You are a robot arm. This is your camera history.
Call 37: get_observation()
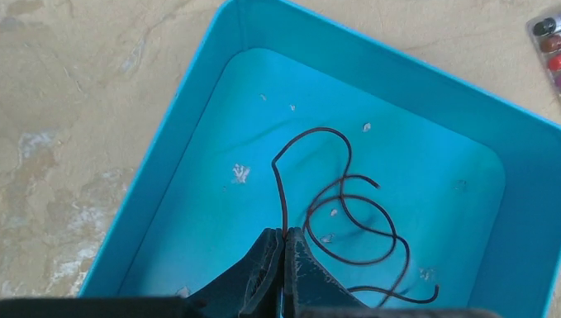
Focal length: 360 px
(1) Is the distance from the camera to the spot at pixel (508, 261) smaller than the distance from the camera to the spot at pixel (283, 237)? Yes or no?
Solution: no
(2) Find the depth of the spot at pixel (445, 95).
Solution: approx. 7 inches
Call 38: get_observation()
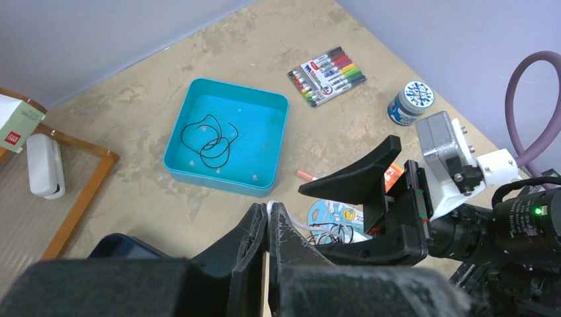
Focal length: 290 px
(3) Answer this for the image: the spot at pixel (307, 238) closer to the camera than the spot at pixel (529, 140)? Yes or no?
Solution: yes
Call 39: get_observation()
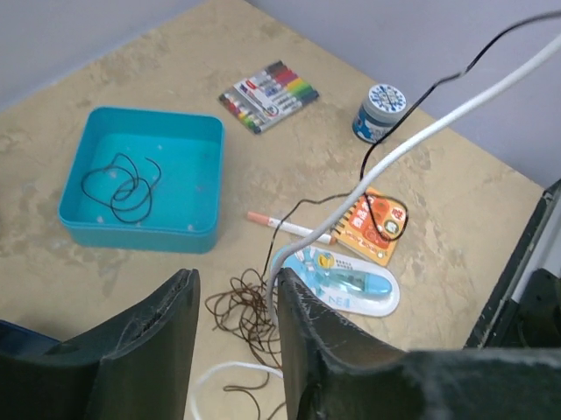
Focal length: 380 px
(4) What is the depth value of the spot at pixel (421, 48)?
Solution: approx. 25 inches
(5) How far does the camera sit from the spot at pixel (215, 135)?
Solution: approx. 22 inches
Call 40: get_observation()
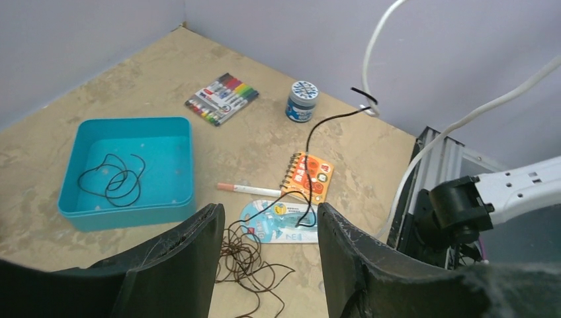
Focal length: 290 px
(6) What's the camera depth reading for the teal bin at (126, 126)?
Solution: approx. 20 inches
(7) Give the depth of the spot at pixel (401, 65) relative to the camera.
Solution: approx. 25 inches
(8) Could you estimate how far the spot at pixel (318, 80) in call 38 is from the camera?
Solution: approx. 23 inches
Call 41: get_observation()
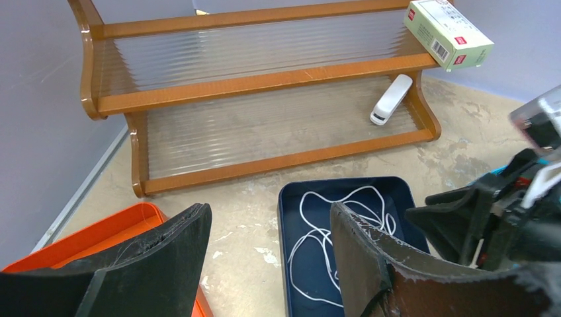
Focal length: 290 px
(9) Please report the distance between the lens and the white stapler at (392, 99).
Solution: approx. 19 inches
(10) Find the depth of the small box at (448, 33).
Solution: approx. 14 inches
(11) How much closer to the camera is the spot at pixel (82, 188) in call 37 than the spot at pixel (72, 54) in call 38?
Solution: 11 inches
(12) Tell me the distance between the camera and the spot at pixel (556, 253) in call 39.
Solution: approx. 22 inches
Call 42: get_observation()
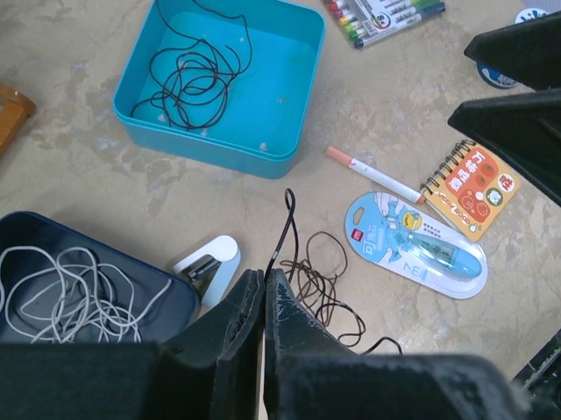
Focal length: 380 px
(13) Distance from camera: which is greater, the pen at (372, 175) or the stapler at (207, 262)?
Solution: the pen
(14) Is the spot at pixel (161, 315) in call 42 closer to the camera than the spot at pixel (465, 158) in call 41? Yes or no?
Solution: yes
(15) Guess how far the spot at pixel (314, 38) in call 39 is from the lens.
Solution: approx. 30 inches
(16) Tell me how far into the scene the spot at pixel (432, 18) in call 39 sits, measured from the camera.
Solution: approx. 24 inches
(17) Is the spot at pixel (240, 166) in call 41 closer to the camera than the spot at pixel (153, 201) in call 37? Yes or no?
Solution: no
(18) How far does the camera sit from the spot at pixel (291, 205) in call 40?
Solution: approx. 20 inches
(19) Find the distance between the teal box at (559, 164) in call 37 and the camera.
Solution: approx. 6 inches
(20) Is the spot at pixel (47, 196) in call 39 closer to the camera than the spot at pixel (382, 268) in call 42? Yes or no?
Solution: no
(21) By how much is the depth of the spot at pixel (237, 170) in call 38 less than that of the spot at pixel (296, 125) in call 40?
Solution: 5 inches
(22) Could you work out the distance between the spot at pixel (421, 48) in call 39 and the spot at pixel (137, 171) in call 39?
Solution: approx. 20 inches
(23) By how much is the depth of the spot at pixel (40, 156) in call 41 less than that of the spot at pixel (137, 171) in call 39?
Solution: 5 inches
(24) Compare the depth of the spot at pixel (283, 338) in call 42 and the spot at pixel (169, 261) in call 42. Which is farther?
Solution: the spot at pixel (169, 261) in call 42
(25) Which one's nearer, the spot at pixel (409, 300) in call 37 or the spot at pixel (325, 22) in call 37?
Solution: the spot at pixel (325, 22) in call 37
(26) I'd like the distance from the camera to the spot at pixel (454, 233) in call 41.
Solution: approx. 10 inches
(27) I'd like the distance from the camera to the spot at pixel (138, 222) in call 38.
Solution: approx. 19 inches
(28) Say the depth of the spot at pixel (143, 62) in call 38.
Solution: approx. 23 inches
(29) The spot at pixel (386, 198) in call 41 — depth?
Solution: approx. 17 inches
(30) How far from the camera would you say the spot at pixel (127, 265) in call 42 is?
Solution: approx. 15 inches
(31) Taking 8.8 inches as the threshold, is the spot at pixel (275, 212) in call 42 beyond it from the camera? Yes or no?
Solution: yes
